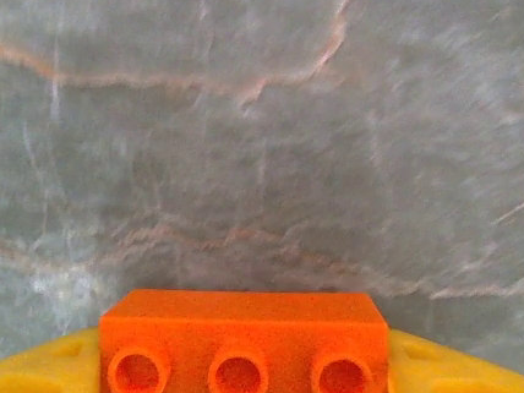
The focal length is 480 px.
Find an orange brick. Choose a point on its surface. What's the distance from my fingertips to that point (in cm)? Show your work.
Where the fingertips would meet: pixel (251, 354), depth ≈ 9.3 cm
Orange brick: pixel (245, 361), depth ≈ 8.1 cm
Forward = object depth - fingertip depth = 8.1 - 9.3 = -1.2 cm
Right of the fingertips ≈ -0.1 cm
Down from the fingertips ≈ -0.4 cm
Distance = sqrt(forward^2 + right^2 + down^2) = sqrt((-1.2)^2 + (-0.1)^2 + (-0.4)^2) = 1.3 cm
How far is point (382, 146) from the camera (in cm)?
9.8
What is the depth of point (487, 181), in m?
0.096
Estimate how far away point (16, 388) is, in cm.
7.0
